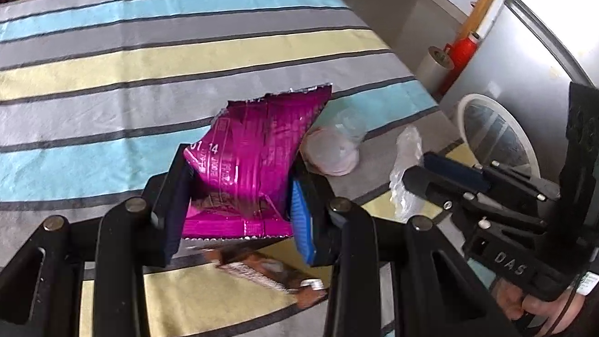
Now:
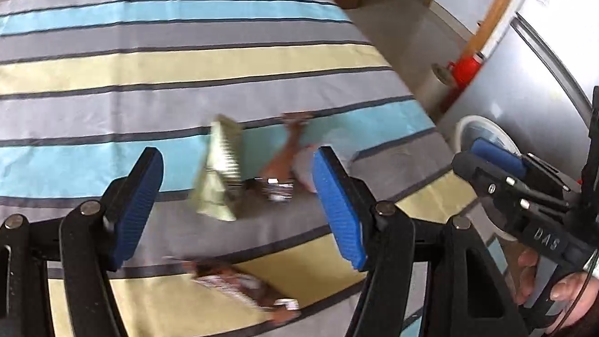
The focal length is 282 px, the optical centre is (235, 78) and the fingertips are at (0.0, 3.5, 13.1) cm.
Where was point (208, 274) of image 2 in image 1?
[232, 261]
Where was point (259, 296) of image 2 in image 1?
[284, 278]
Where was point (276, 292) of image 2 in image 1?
[300, 274]
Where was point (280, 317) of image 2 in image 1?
[305, 299]
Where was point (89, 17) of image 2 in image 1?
[89, 17]
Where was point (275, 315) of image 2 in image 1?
[300, 297]
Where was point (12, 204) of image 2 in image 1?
[26, 209]
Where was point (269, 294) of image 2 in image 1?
[293, 276]
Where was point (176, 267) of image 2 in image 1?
[199, 257]
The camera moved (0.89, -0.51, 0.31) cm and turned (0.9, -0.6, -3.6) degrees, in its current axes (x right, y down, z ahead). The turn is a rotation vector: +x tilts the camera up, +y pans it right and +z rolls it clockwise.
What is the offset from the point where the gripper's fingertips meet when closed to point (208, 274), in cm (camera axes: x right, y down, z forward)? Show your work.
In image 1: (232, 261)
Lens distortion: too large to triangulate
Estimated depth ≈ 13.2 cm
Right of the camera ≈ -1.6 cm
Down from the camera ≈ 11.1 cm
From the fingertips = (right, down, depth) − fingertips = (-1.6, 11.1, 13.2) − (0.0, 3.5, 13.1) = (-1.6, 7.6, 0.1) cm
Is that point where the fingertips would close? no
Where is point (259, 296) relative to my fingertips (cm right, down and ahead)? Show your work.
In image 1: (284, 278)
Lens distortion: too large to triangulate
Estimated depth ≈ 12.3 cm
Right of the camera ≈ 1.3 cm
Down from the camera ≈ 12.2 cm
From the fingertips = (right, down, depth) − fingertips = (1.3, 12.2, 12.3) − (0.0, 3.5, 13.1) = (1.3, 8.7, -0.8) cm
Is that point where the fingertips would close? no
